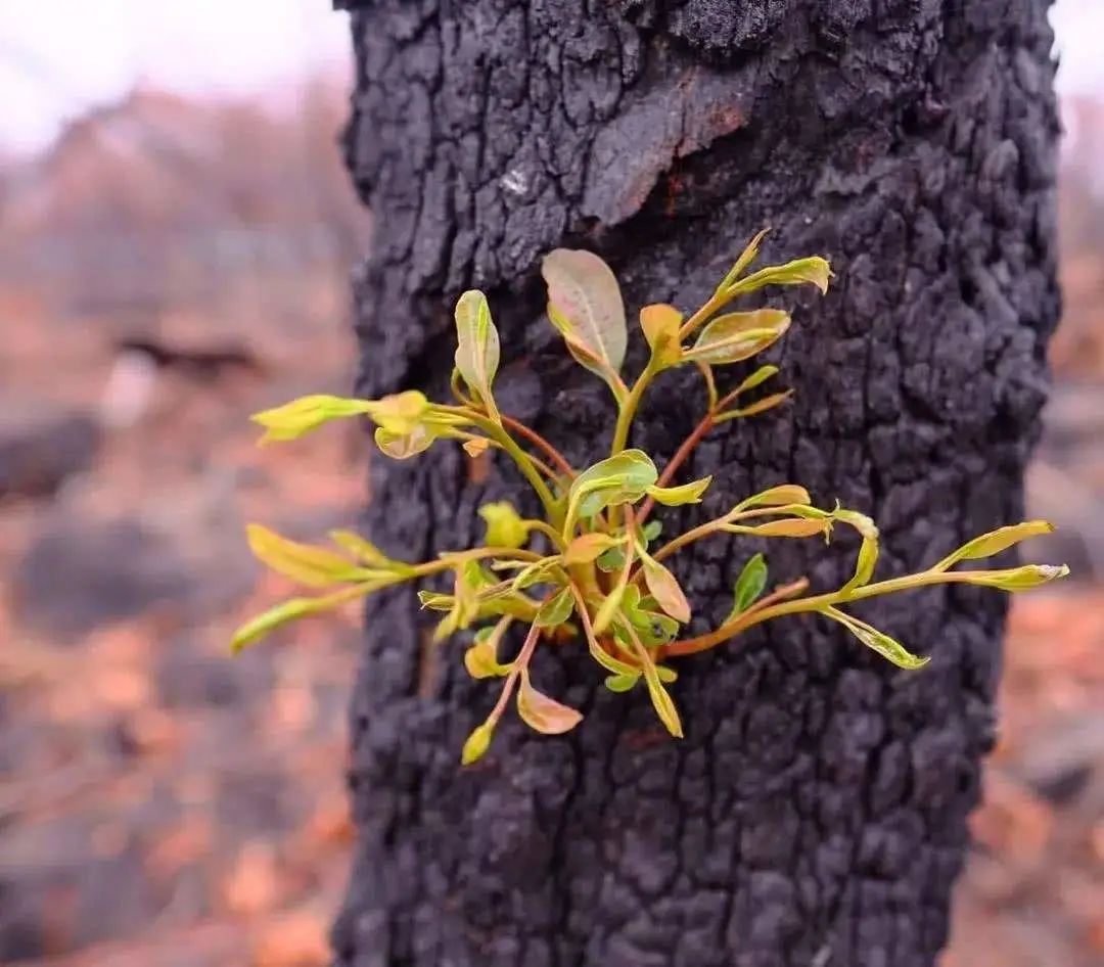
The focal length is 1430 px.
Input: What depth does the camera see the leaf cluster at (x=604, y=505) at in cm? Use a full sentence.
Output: Measured from the camera, the leaf cluster at (x=604, y=505) is 29.1 centimetres away.
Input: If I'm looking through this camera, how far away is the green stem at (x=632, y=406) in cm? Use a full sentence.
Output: The distance from the camera to the green stem at (x=632, y=406) comes out to 30.7 centimetres.
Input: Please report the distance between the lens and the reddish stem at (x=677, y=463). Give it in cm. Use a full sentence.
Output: The camera sees the reddish stem at (x=677, y=463) at a depth of 32.9 centimetres.
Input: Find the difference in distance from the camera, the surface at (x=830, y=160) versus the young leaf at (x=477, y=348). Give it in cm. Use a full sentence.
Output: Subtracting the depth of the young leaf at (x=477, y=348) from that of the surface at (x=830, y=160) gives 4.6 centimetres.
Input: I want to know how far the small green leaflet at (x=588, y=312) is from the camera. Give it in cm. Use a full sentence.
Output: The camera sees the small green leaflet at (x=588, y=312) at a depth of 31.9 centimetres.
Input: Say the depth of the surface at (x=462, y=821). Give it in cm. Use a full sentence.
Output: From where the picture was taken, the surface at (x=462, y=821) is about 39.2 centimetres away.
